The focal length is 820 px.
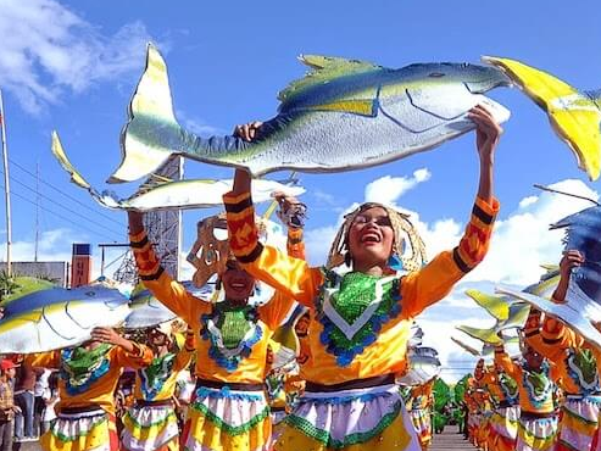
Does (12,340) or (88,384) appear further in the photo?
(88,384)

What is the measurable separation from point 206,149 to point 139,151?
0.69 feet

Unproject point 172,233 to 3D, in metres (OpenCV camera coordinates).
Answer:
(-5.35, 0.39, 35.98)

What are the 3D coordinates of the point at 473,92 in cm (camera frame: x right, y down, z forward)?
(57, -43, 267)

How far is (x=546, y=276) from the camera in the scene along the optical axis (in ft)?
15.6

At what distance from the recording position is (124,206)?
3.44 meters

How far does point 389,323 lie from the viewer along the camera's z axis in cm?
326

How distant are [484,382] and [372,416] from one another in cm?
1280

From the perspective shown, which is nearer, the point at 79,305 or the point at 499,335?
the point at 79,305

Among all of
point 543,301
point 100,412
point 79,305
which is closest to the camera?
point 543,301

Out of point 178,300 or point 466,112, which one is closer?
point 466,112

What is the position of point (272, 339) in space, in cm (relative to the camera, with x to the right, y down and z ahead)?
(-16, 70, 504)

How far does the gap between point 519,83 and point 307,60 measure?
892mm

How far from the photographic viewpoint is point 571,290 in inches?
151

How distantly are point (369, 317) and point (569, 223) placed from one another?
4.37 feet

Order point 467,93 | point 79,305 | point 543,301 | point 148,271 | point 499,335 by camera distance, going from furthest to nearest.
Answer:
1. point 499,335
2. point 79,305
3. point 148,271
4. point 543,301
5. point 467,93

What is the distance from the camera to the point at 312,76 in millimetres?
2899

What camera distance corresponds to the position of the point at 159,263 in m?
4.26

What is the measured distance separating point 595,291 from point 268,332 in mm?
1975

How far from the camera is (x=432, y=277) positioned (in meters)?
3.22

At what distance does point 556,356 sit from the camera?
5131mm

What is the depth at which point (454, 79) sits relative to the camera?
2.69m

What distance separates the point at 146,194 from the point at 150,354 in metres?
3.16
